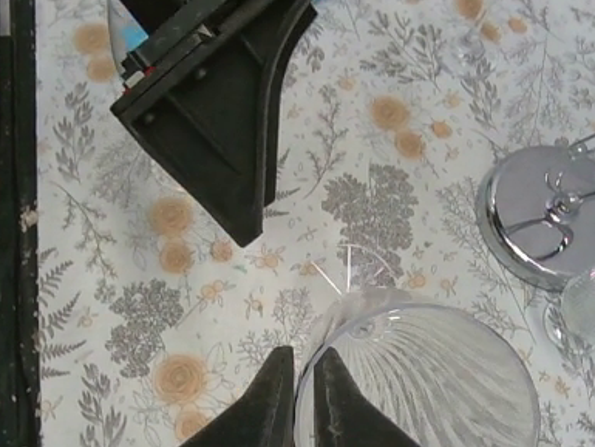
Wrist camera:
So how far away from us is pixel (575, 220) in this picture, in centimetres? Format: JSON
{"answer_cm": 54.9}
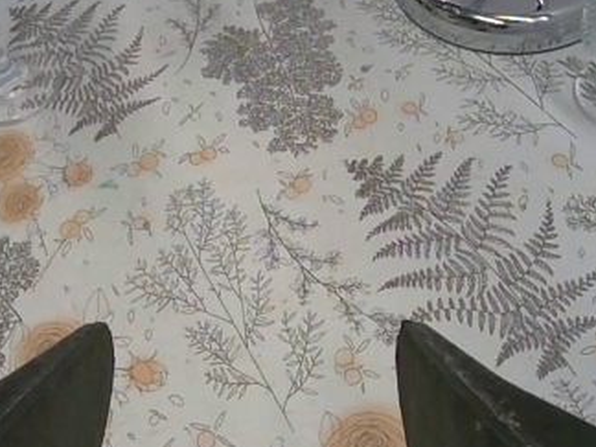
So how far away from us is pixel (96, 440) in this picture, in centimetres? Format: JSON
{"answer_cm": 13.4}
